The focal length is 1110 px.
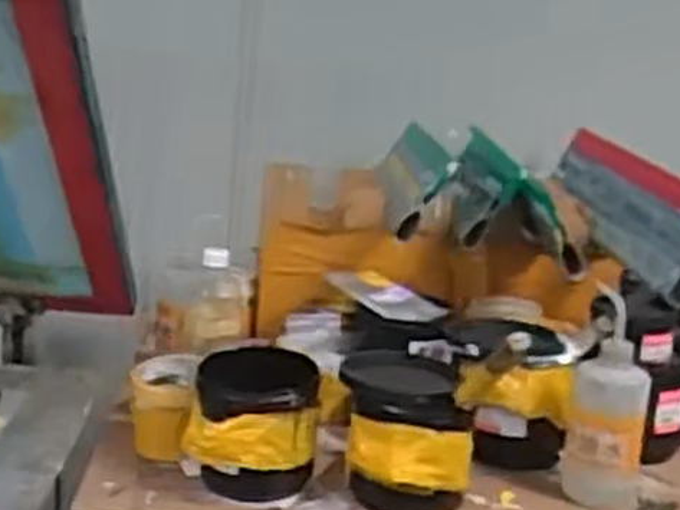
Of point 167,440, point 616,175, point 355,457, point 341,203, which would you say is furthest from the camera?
point 616,175

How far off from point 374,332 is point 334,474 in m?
0.218

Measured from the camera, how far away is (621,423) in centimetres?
115.4

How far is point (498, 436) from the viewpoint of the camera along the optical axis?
1.264 metres

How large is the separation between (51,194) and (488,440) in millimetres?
565

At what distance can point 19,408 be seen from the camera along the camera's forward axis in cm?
126.5

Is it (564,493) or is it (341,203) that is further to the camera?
(341,203)

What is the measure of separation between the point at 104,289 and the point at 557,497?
609 mm

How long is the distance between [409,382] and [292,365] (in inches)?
4.78

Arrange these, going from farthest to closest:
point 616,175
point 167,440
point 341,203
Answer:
1. point 616,175
2. point 341,203
3. point 167,440

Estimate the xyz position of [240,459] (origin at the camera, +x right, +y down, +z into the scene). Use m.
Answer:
(-0.097, 0.199, 1.080)

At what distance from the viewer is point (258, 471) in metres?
1.098

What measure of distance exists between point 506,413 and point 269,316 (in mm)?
442

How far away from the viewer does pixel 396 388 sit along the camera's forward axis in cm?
111.0

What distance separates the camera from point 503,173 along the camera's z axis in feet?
5.159

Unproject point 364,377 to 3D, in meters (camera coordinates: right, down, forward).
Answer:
(0.024, 0.123, 1.123)

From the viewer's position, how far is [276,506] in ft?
3.583

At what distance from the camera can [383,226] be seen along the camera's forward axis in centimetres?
152.1

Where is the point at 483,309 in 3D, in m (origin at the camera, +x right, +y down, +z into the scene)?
(0.187, 0.071, 1.462)

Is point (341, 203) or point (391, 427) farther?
point (341, 203)

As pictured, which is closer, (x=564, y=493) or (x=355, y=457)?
(x=355, y=457)

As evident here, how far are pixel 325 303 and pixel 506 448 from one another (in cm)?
33.4

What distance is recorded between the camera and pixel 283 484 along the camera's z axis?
3.682 feet
